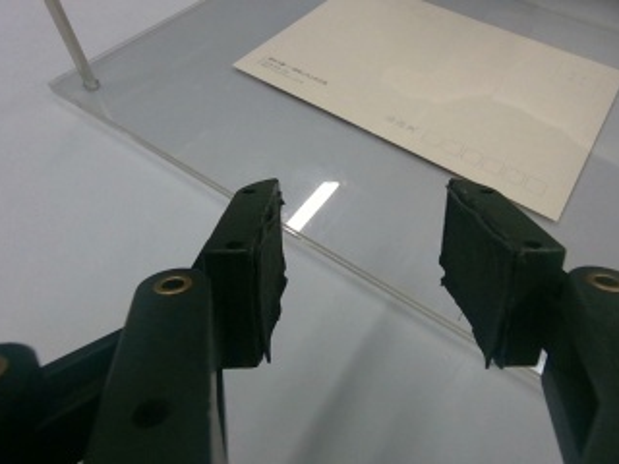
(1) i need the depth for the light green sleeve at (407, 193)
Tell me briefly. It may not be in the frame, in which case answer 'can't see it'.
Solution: can't see it
(2) From the camera, how far is the spot at pixel (552, 200)? Tell me briefly.
Solution: Approximately 18 centimeters.
(3) Are the camera and the spot at pixel (244, 273) separated by more than 10 centimeters? Answer yes or no.
Solution: No
